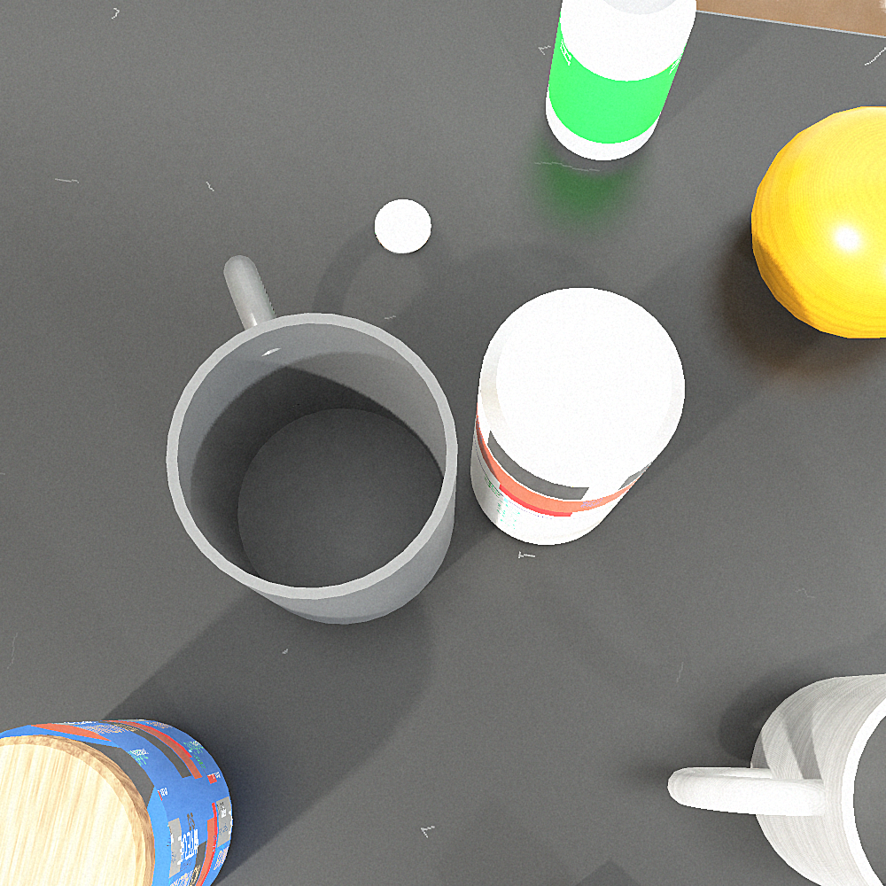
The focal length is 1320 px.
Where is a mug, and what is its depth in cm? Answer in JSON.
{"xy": [314, 461], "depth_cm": 46.7}
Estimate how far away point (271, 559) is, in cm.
46.0
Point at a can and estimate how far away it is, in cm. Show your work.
Pixel: (571, 412)
Edge pixels: (488, 346), (639, 477)
Apparent size = √((639 − 488)² + (477 − 346)²) = 200 px
True size ≈ 5.1 cm
Depth = focal length × true size / apparent size = 1320 × 5.1 / 200 = 33.7 cm
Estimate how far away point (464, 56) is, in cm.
50.1
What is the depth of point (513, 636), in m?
0.459
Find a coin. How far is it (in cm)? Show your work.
Pixel: (402, 227)
Edge pixels: (383, 207), (422, 247)
Apparent size = √((422 − 383)² + (247 − 207)²) = 56 px
True size ≈ 2.1 cm
Depth = focal length × true size / apparent size = 1320 × 2.1 / 56 = 49.5 cm
